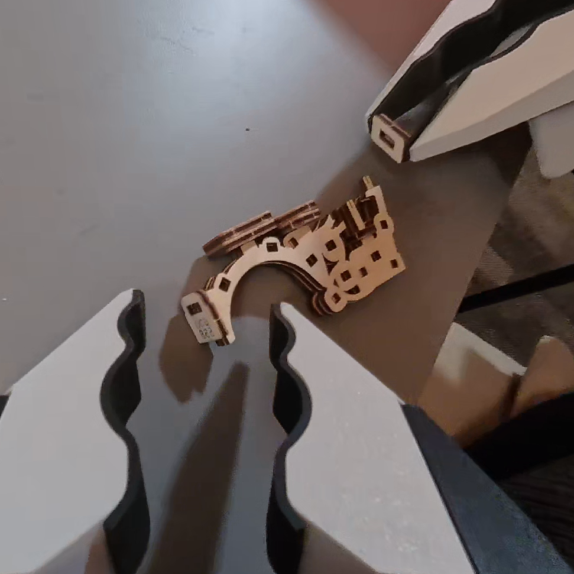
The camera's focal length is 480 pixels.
What's the distance to the spot at pixel (x=331, y=502) from the camera position? A rough figure will do. Write numbers in words.
three inches
Estimate depth: the spot at pixel (x=55, y=58). A rough figure will do. Write numbers in words.
six inches
What distance is the spot at pixel (x=571, y=393) from the camera at? A rough figure will do. Write numbers in words.
thirteen inches
What's the as-the-crow-flies distance from the spot at pixel (x=339, y=87) to the spot at pixel (x=571, y=393)? A rough figure will do. Write numbers in words.
ten inches
The spot at pixel (x=422, y=250) — depth? A rough figure will do. Write numbers in words.
eight inches
